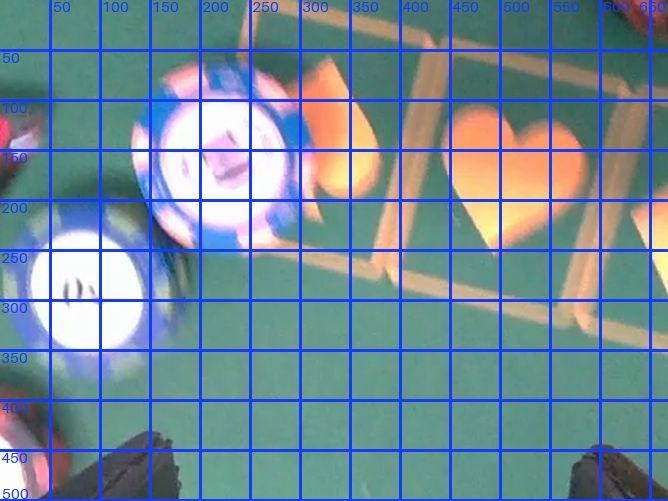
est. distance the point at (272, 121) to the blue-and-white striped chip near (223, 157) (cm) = 1.3
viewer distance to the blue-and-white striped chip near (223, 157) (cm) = 14.7
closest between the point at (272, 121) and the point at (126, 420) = point at (272, 121)
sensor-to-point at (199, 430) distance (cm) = 16.7
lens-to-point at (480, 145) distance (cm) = 14.9
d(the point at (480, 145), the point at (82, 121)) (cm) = 9.3
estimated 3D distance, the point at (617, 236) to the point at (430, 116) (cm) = 5.1
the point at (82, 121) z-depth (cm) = 16.0
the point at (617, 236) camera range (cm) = 14.8
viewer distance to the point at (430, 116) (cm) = 15.0
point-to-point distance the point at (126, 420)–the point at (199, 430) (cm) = 1.9
